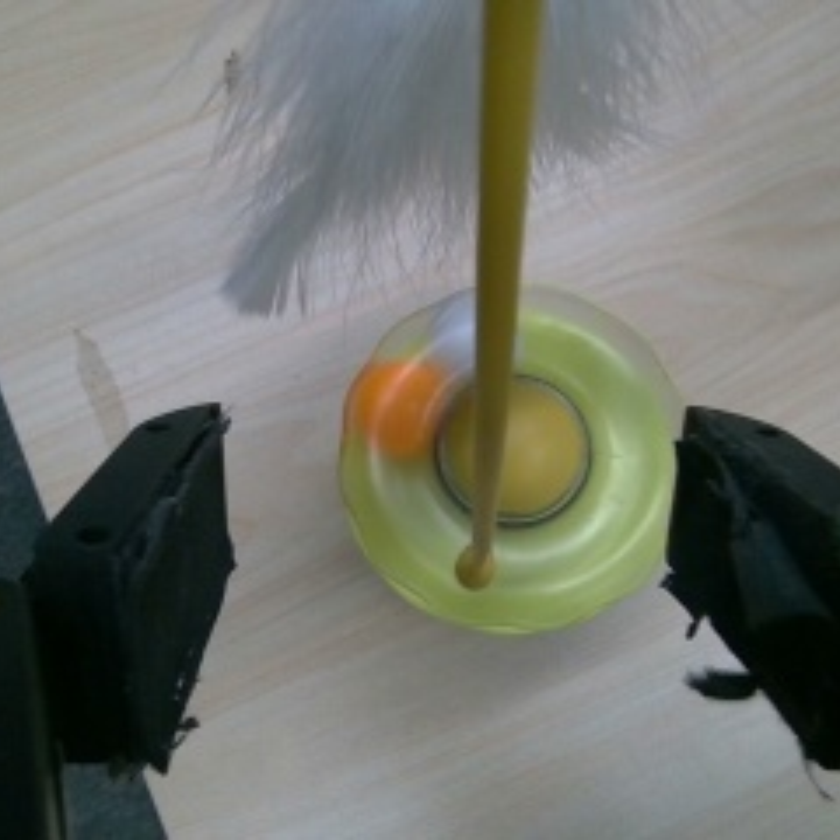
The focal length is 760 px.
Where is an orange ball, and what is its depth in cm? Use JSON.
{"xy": [397, 393], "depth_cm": 18.2}
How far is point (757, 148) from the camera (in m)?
0.250
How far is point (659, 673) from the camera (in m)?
0.228
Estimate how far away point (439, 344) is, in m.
0.183
